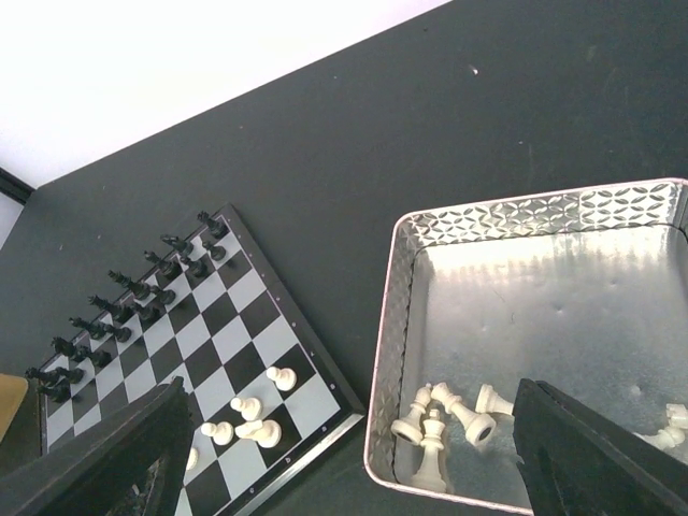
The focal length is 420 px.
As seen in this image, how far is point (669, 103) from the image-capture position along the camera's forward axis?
0.983 ft

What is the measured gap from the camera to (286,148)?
1.580 feet

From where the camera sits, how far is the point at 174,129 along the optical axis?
64.2 centimetres

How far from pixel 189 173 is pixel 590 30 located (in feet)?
1.533

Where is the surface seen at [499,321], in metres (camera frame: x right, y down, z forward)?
(0.104, 0.041, 0.273)

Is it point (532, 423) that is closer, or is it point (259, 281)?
point (532, 423)

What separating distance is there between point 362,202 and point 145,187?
36.2 centimetres

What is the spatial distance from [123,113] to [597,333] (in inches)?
28.40

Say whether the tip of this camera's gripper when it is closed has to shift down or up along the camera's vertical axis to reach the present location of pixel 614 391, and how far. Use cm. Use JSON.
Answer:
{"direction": "down", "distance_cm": 3.9}

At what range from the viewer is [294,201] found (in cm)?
42.8

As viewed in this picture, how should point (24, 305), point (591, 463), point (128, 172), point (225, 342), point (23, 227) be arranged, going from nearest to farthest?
1. point (591, 463)
2. point (225, 342)
3. point (24, 305)
4. point (128, 172)
5. point (23, 227)

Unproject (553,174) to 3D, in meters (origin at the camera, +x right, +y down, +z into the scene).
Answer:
(0.160, -0.063, 0.313)

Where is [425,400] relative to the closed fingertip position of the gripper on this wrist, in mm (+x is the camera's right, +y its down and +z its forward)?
(50, 54, 163)

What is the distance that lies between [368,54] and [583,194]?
354mm

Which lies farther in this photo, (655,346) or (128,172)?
(128,172)

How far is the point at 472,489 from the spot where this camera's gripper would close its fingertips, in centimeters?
18.0

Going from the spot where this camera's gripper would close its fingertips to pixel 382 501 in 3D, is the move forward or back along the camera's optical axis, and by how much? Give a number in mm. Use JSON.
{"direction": "forward", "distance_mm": 156}

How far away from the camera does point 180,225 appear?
0.500m

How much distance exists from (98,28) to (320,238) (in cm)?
46.0

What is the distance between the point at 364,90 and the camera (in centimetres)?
47.2

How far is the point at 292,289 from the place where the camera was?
0.368 metres

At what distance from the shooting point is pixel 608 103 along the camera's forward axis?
12.69 inches

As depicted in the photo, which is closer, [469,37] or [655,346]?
[655,346]

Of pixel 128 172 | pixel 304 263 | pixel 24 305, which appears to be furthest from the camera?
pixel 128 172

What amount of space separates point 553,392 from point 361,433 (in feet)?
0.713

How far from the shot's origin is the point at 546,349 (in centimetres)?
25.2

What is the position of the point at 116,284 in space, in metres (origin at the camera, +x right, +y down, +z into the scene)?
(-0.265, 0.030, 0.496)
